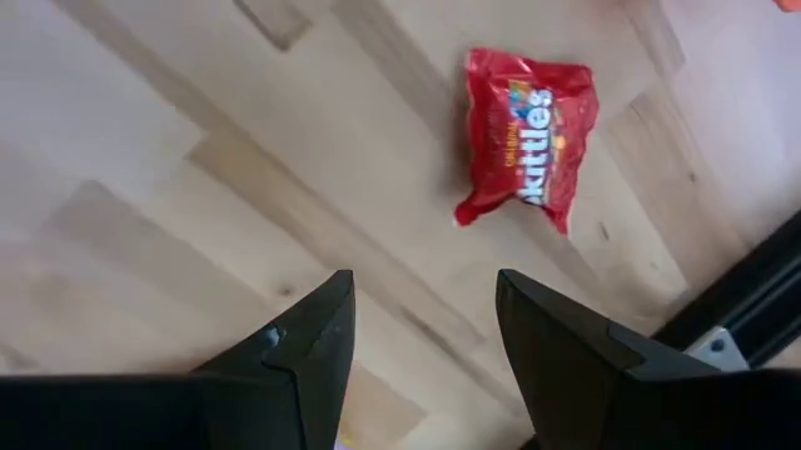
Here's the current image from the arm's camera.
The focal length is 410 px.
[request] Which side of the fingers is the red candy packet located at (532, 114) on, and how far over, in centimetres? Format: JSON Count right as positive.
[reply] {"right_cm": 4.8}
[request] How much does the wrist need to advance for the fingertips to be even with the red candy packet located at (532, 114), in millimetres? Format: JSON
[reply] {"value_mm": 89}
